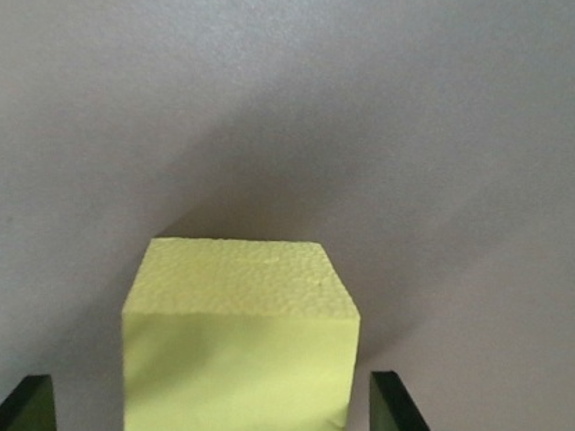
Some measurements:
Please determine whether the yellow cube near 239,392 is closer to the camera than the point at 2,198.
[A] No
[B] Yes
B
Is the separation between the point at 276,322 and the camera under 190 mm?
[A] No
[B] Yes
B
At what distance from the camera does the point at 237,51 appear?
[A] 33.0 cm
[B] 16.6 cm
B
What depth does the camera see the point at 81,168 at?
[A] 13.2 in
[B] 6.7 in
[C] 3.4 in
B
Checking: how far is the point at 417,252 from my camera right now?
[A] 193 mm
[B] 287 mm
A
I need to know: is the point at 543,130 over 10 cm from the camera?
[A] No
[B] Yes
B
